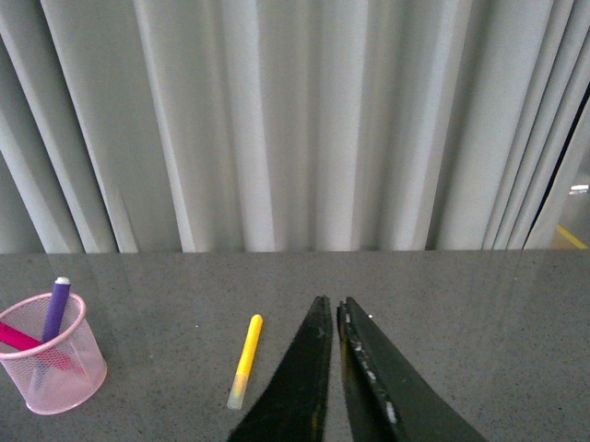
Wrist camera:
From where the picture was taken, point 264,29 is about 481 millimetres away.
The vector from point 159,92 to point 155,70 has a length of 29 millimetres.
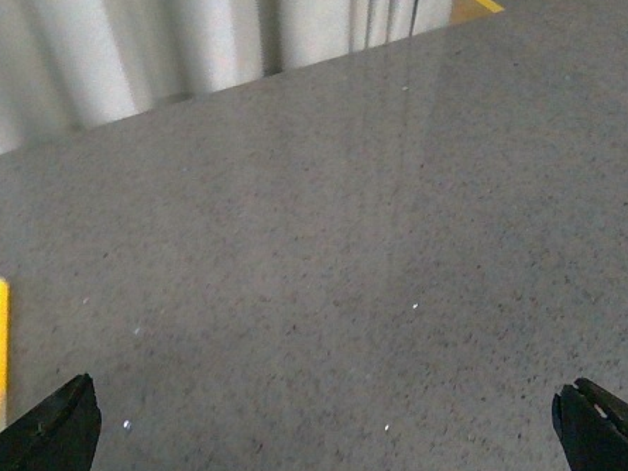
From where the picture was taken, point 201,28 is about 559 millimetres away.
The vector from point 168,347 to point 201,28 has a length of 338 millimetres.
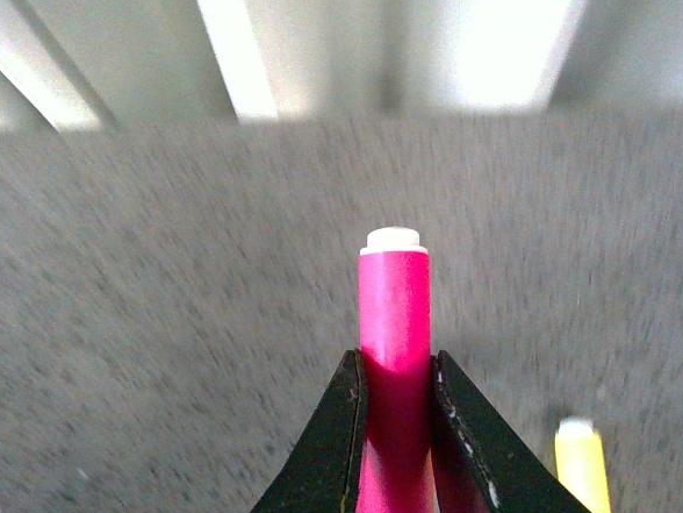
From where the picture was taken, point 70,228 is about 242 millimetres away.
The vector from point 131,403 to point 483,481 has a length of 171 millimetres.
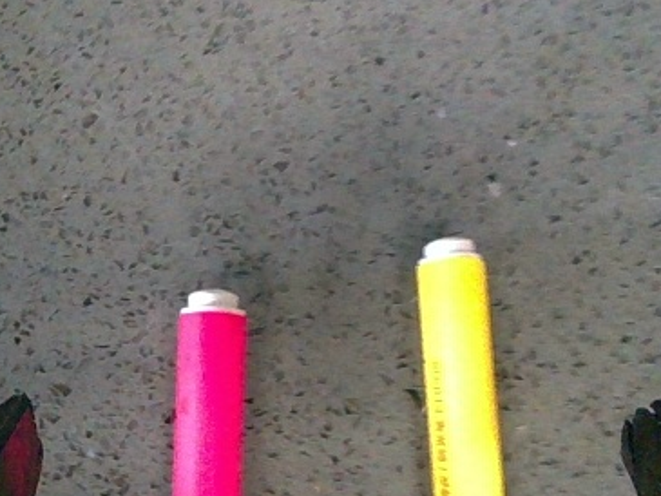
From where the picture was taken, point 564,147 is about 187 millimetres away.
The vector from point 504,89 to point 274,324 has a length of 84 millimetres.
